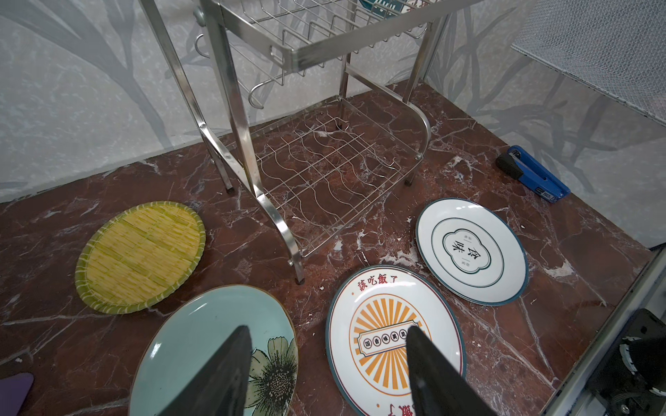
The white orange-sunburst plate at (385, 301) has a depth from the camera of 37.6 centimetres.
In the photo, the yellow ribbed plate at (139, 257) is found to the left of the gripper.
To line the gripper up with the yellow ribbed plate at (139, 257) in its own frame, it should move 30.8 centimetres to the left and 15.1 centimetres down.
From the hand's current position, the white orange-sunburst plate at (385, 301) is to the right.
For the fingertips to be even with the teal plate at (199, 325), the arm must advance 16.7 centimetres.
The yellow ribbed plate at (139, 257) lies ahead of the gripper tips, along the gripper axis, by 24.7 centimetres.
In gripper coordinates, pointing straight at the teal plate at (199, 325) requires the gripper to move down.
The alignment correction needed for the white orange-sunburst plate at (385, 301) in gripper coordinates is 8.9 centimetres to the right and 20.7 centimetres down.
